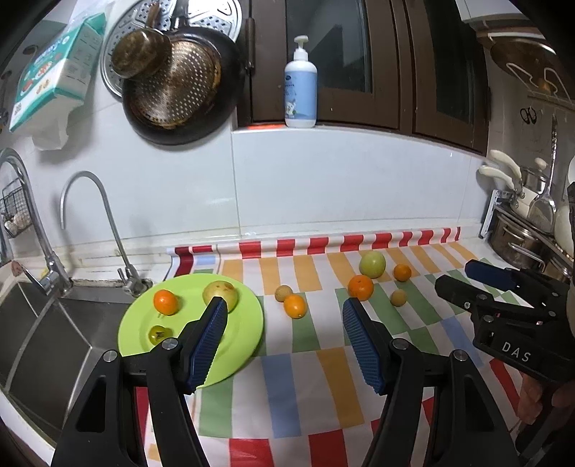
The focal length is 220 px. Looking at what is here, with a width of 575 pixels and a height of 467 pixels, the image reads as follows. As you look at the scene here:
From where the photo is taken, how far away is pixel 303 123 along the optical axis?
35.6 cm

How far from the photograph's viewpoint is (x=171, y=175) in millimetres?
362

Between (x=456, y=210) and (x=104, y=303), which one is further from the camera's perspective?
(x=456, y=210)

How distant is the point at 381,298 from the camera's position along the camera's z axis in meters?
0.333

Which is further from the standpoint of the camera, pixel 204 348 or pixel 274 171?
pixel 274 171

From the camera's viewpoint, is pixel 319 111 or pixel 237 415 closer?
pixel 237 415

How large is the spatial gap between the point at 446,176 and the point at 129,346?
709 mm

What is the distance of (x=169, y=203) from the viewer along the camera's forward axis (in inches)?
15.29

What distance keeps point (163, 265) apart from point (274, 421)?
380 mm

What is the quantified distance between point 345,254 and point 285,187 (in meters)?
0.185

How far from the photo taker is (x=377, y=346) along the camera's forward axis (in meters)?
0.074

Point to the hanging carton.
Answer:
[54, 75]

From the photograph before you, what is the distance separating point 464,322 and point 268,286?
0.349 metres

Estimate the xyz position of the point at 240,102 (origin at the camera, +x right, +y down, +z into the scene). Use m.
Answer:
(-0.088, -0.281, 0.367)

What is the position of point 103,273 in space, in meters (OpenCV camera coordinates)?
(-0.432, 0.071, 0.392)

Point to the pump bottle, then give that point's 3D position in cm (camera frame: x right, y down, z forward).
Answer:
(300, 91), at (2.8, -26.6, 32.0)

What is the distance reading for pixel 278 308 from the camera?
325mm

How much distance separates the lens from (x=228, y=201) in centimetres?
40.4

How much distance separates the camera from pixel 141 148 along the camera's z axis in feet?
1.064
